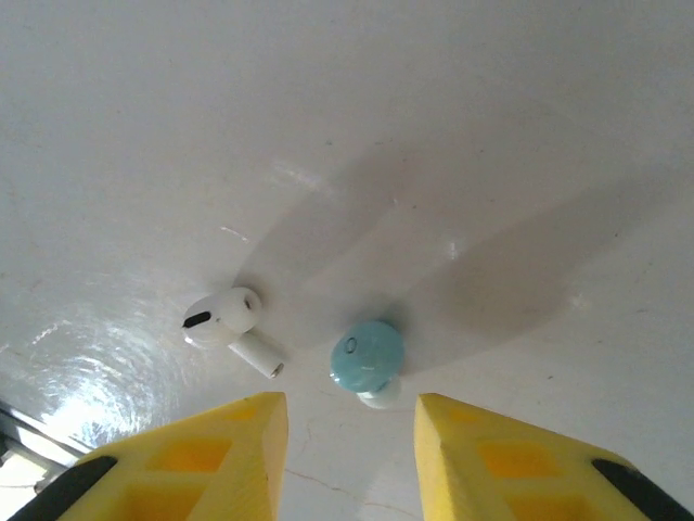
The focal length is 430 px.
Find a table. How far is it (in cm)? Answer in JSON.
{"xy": [488, 130], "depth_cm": 8.0}
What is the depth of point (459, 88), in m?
0.078
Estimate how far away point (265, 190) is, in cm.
10.3
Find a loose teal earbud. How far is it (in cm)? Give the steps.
Pixel: (367, 355)
Edge pixels: (331, 364), (401, 364)
Size in the image = 401 - 331 = 70 px
Actual size ≈ 1.9 cm
Distance from the camera = focal length · actual size / size in the image = 430 · 1.9 / 70 = 11.7 cm
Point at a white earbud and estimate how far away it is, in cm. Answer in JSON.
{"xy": [222, 315], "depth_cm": 11.6}
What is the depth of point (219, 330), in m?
0.116
